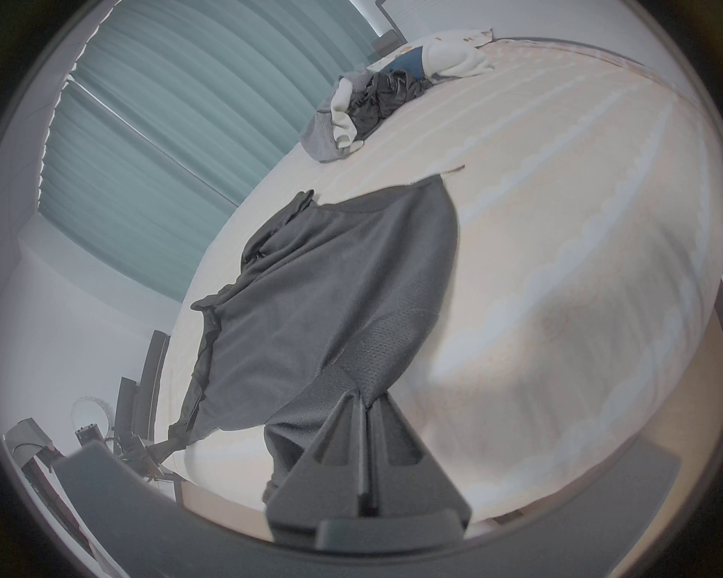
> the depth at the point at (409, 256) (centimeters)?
14.2 cm.
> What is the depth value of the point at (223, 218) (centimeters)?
148.7 cm.
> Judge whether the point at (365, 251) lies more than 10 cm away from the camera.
Yes.
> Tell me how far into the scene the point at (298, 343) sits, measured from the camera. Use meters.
0.168 m.
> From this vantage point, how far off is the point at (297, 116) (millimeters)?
1083 mm.
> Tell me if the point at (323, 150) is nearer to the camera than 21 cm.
No.
